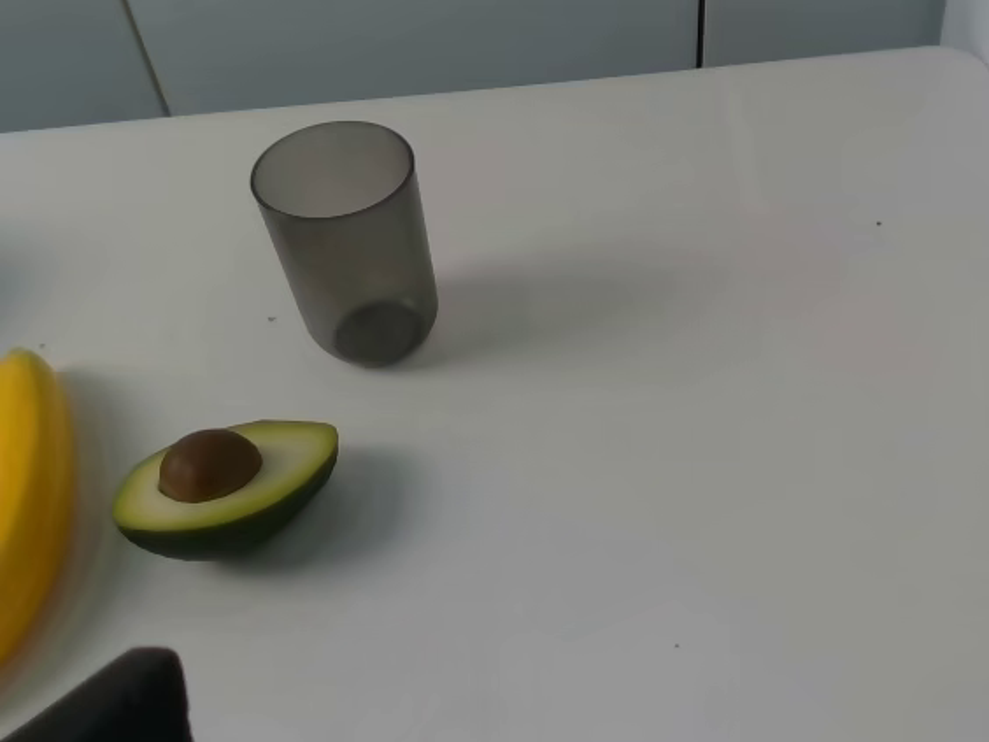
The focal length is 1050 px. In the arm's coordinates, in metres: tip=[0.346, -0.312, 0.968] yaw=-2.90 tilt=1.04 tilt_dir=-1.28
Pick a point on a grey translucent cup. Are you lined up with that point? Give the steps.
Grey translucent cup: pixel (346, 242)
Where the gripper would land if lowered vertically: below the picture
Gap right in the picture: about -0.108 m
Gap up in the picture: about 0.270 m
Picture right, in the arm's axes = (cos(yaw), sin(yaw)) = (cos(-2.90), sin(-2.90)) = (-0.971, -0.239)
Picture up, in the arm's axes = (-sin(yaw), cos(yaw)) = (0.239, -0.971)
Move = gap right * picture right + gap up * picture up = -0.108 * (-0.971, -0.239) + 0.270 * (0.239, -0.971) = (0.169, -0.236) m
Target = tip + move = (0.346, -0.312) + (0.169, -0.236) = (0.515, -0.548) m
Length of the move = sqrt(0.169^2 + (-0.236)^2) = 0.290 m
Lined up (within 0.02 m)? 0.290 >= 0.02, so no
